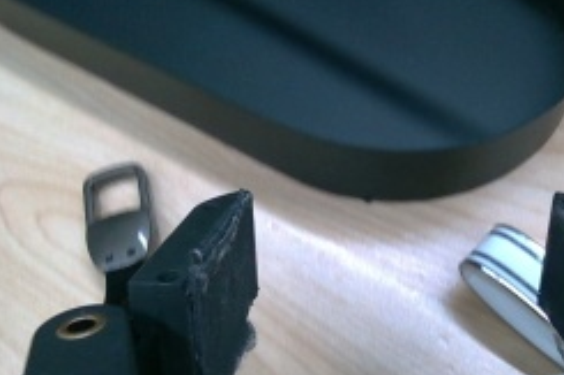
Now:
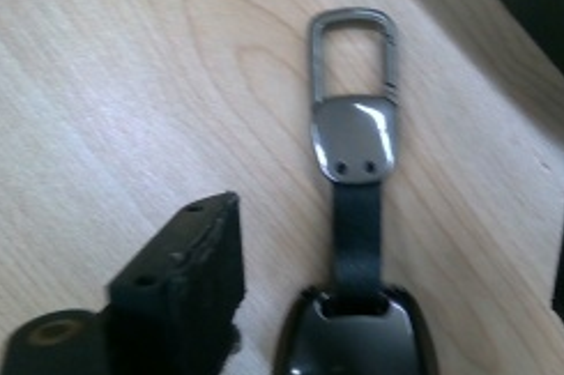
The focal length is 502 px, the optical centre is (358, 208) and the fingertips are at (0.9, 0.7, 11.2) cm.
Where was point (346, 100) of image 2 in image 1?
[112, 218]
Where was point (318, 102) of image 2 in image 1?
[89, 222]
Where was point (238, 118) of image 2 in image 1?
[36, 259]
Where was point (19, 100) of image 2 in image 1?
out of view
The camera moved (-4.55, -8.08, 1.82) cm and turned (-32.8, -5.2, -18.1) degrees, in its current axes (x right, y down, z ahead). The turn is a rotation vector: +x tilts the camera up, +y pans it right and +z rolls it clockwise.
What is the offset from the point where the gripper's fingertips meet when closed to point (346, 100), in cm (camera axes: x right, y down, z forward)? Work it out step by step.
Match in image 1: (112, 218)
Lens distortion: small
With the camera's turn undone = (112, 218) rotated by (32.8, 5.2, 18.1) degrees = (181, -182)
Shift in y = -182 - 100 = -282 px
Pixels from centre = -182 - 208 = -390 px
Depth = (focal length · move down - pixels from centre · move ahead) / shift = (502 · (-8.08) - (-390) · 1.82) / (-282) = (-4056.16 - (-709.8)) / (-282) = -3346.36 / (-282) = 11.9 cm
Right of the camera = (x - centre x) · depth / focal length = (346 - 358) · 11.9 / 502 = -0.3 cm
Down from the camera = (y - centre y) · depth / focal length = (100 - 208) · 11.9 / 502 = -2.6 cm
Offset = (right, down, depth) - fingertips = (-0.3, -2.6, 11.9) - (0.9, 0.7, 11.2) = (-1.2, -3.3, 0.7) cm
Is that point where the fingertips would close? no
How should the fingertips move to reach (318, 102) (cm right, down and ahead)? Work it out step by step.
Match in image 1: (89, 222)
Lens distortion: small
With the camera's turn undone = (89, 222) rotated by (32.8, 5.2, 18.1) degrees = (155, -185)
Shift in y = -185 - 102 = -287 px
Pixels from centre = -185 - 208 = -393 px
Depth = (focal length · move down - pixels from centre · move ahead) / shift = (502 · (-8.08) - (-393) · 1.82) / (-287) = (-4056.16 - (-715.26)) / (-287) = -3340.9 / (-287) = 11.6 cm
Right of the camera = (x - centre x) · depth / focal length = (318 - 358) · 11.6 / 502 = -0.9 cm
Down from the camera = (y - centre y) · depth / focal length = (102 - 208) · 11.6 / 502 = -2.4 cm
Offset = (right, down, depth) - fingertips = (-0.9, -2.4, 11.6) - (0.9, 0.7, 11.2) = (-1.8, -3.1, 0.4) cm
Is that point where the fingertips would close? no
